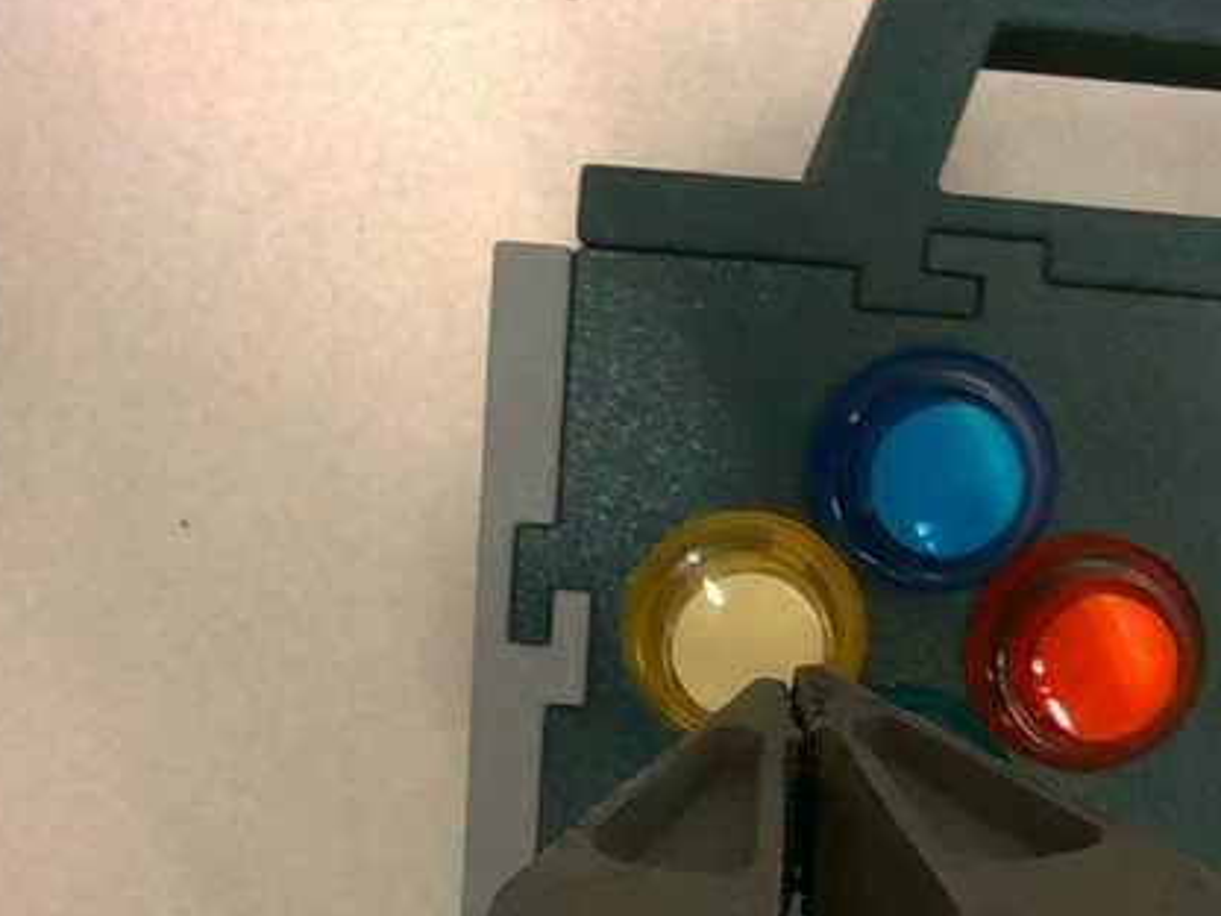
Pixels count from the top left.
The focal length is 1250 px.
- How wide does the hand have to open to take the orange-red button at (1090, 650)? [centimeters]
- ~3.1 cm
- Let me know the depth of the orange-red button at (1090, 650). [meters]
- ~0.163 m
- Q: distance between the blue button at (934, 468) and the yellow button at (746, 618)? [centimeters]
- ~3.1 cm
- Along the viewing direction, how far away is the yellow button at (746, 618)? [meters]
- ~0.162 m
